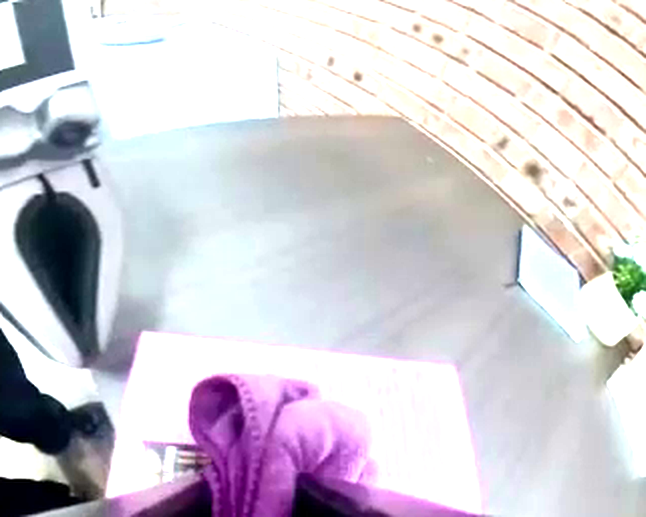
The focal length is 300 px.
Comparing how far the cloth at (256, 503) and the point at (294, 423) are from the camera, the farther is the point at (294, 423).
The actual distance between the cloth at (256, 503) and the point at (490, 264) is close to 463 millimeters.
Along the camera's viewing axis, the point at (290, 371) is 183 millimeters out.
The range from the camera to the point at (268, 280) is 269 millimeters.
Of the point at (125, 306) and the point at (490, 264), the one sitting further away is the point at (490, 264).
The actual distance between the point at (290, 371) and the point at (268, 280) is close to 105 millimeters.
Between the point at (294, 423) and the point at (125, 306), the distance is 179 millimeters.
